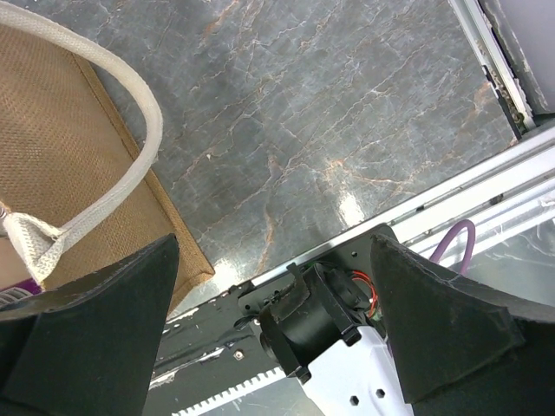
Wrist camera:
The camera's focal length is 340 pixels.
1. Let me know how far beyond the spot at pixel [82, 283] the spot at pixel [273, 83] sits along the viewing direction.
My estimate is 28.2 cm.
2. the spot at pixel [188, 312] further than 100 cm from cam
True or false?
false
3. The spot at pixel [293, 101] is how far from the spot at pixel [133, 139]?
Best guess: 19.3 cm.
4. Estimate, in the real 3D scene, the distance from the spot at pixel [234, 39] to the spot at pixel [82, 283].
My estimate is 35.0 cm.
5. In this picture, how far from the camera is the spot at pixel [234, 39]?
The depth is 37.2 cm.
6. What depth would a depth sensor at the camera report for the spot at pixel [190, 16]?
It's about 37.4 cm away.
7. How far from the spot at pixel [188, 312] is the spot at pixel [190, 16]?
Roughly 34.7 cm in a straight line.
